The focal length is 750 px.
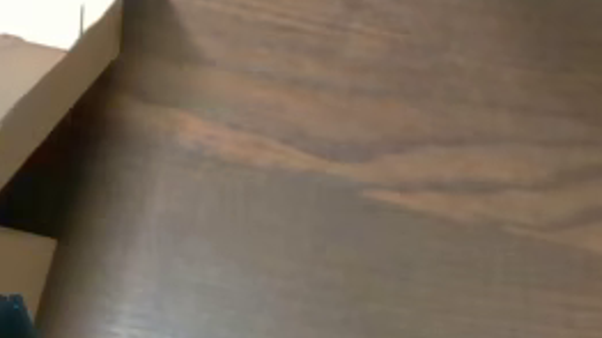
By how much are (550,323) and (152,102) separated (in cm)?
23.4

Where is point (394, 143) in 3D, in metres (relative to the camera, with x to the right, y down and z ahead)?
(0.050, -0.014, 0.394)

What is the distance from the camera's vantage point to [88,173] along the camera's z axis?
0.398 m

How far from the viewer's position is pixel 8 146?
0.300 m

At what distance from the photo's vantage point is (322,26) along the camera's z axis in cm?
40.4

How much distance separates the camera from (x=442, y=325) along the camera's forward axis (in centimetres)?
38.0

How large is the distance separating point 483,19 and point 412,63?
48mm

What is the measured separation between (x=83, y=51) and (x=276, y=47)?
101 millimetres

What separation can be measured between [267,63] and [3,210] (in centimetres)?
15.0

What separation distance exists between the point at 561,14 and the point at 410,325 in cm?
18.9

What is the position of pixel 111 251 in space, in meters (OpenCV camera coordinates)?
(-0.092, 0.040, 0.392)

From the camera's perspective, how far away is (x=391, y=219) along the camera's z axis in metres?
0.388

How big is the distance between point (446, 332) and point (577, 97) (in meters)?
0.144

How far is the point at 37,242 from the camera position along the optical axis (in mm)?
369

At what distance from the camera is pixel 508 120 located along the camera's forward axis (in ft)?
1.290

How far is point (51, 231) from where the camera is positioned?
39.5 centimetres

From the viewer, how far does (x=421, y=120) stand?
0.395m

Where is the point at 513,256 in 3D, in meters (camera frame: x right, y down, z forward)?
(0.110, 0.045, 0.383)
